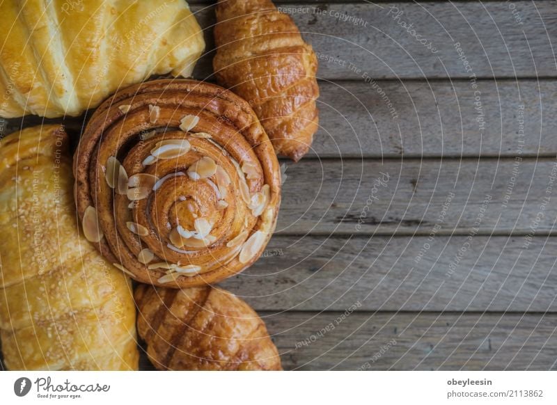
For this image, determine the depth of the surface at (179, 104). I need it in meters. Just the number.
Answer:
0.319
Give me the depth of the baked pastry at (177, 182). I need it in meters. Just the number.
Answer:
0.308
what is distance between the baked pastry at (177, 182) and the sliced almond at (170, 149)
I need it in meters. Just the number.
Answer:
0.018
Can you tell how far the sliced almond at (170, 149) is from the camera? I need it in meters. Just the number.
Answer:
0.311
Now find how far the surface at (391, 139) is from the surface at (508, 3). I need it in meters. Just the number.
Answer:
0.100
